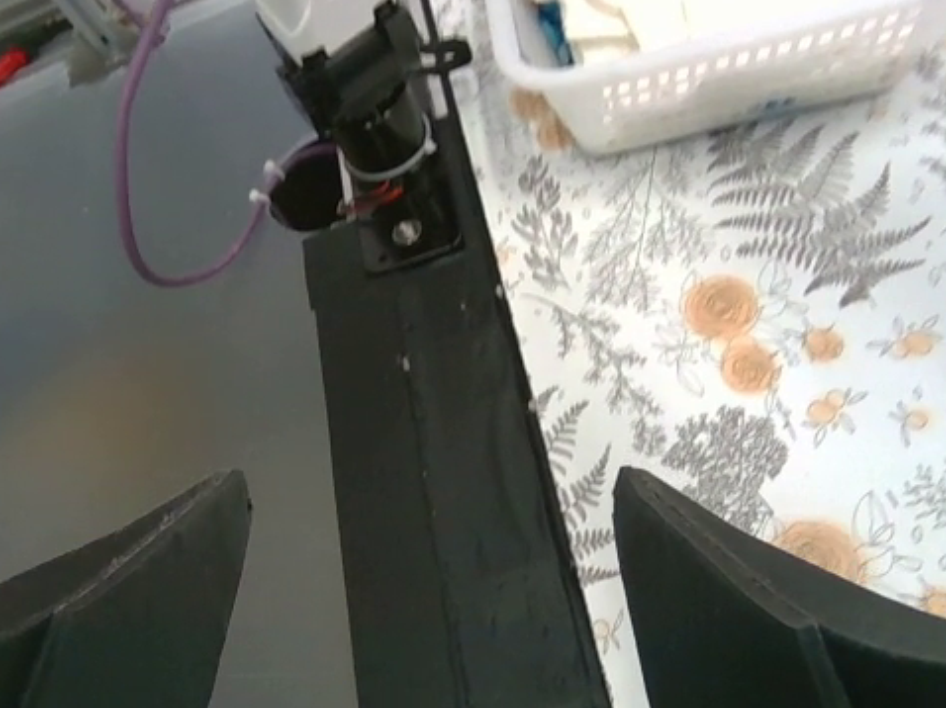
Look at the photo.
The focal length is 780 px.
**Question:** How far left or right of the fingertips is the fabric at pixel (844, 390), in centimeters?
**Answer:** 20.6 to the right

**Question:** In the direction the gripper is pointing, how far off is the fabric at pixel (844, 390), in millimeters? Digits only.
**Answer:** 169

